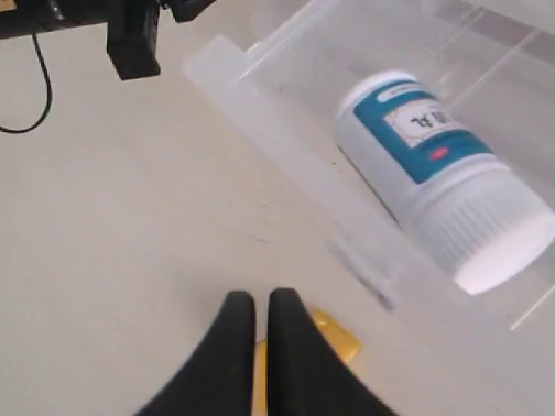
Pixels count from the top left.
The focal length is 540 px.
* **the point at (x=275, y=98) vs the point at (x=251, y=243) depth delta:** 6.2cm
* **the point at (x=199, y=219) depth:** 41.1cm
* **straight-line distance the point at (x=275, y=98) to the point at (x=256, y=110):** 2.0cm
* **depth of the point at (x=261, y=254):** 37.8cm
* **the point at (x=116, y=33) or the point at (x=256, y=110) farther away:** The point at (x=256, y=110)
* **distance the point at (x=199, y=219) to the point at (x=77, y=220):** 11.1cm
